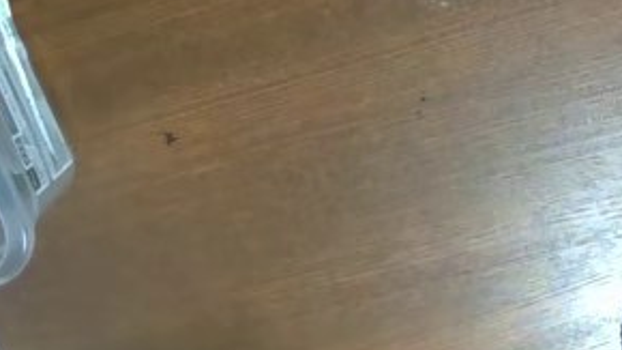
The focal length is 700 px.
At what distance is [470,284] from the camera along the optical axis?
0.372 m

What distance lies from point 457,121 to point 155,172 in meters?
0.153

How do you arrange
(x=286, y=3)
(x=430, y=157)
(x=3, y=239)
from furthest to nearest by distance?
(x=430, y=157) > (x=286, y=3) > (x=3, y=239)

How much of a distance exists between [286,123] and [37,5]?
0.443 ft

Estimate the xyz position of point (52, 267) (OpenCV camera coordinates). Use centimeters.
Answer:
(-13.5, 4.8, 36.6)

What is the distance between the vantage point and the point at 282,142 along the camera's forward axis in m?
0.349

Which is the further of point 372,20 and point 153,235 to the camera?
point 153,235

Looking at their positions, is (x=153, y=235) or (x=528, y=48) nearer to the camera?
(x=528, y=48)

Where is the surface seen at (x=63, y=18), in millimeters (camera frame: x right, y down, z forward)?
(-121, -76, 329)

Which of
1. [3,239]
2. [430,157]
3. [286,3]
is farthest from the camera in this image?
[430,157]

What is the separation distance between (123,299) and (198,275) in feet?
0.138

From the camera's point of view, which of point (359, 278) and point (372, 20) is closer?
point (372, 20)

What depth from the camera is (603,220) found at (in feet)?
1.191

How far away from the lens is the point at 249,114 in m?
0.345

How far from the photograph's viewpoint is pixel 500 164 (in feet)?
1.162

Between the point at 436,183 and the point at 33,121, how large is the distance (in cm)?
19.6

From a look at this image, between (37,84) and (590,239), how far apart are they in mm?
286

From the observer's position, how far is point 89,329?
0.376 meters

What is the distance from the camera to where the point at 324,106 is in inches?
13.54

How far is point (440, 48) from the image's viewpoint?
0.337m

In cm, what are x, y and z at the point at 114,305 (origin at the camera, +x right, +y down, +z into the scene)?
(-10.4, 6.8, 37.2)

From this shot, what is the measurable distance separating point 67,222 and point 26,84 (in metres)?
0.081

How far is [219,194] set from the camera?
1.168 ft
